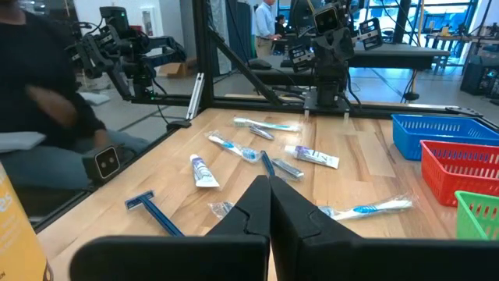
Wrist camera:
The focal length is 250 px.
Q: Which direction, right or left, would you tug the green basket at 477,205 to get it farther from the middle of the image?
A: Right
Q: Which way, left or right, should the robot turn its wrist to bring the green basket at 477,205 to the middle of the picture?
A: Right
